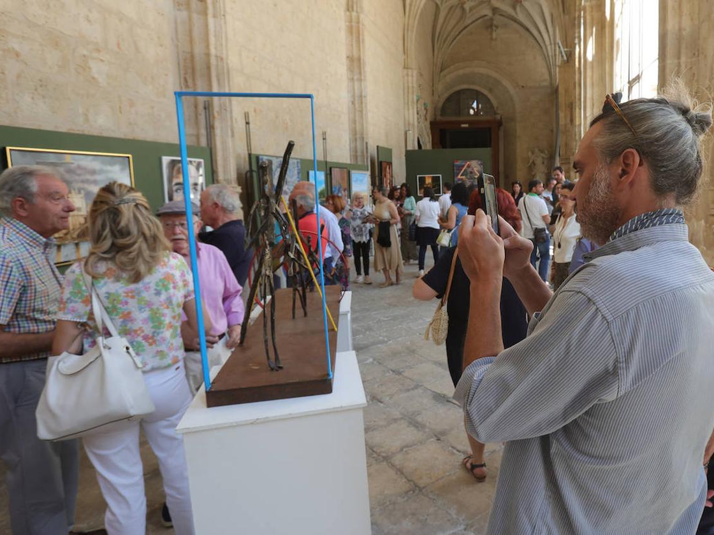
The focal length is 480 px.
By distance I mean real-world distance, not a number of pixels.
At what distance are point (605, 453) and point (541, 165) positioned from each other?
26.9 metres

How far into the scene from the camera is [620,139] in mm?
1031

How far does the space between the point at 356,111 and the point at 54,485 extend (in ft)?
35.6

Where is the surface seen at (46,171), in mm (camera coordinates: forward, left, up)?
(2269, 1462, 455)

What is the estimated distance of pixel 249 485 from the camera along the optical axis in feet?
5.54

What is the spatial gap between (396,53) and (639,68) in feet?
26.7

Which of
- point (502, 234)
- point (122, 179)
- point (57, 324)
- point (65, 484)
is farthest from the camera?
point (122, 179)

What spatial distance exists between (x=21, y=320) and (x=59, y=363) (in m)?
0.46

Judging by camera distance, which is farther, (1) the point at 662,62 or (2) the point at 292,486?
(1) the point at 662,62

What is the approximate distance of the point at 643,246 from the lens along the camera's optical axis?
38.1 inches

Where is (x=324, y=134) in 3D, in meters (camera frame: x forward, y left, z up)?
(9.88, 0.66, 2.73)

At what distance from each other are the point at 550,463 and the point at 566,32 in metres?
23.3

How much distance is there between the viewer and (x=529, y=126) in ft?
86.3

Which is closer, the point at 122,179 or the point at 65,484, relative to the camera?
the point at 65,484

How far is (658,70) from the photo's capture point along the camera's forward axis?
21.5 ft

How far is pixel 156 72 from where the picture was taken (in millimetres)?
5414

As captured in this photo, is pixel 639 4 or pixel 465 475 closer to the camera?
pixel 465 475

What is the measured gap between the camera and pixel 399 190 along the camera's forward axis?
38.0 ft

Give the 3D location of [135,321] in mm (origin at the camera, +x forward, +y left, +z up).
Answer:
(2032, 934, -227)

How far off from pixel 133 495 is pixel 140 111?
4.30m

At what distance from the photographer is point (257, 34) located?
7468 mm

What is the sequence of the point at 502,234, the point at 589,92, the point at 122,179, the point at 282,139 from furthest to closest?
the point at 589,92 → the point at 282,139 → the point at 122,179 → the point at 502,234

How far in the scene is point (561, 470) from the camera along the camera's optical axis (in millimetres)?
999
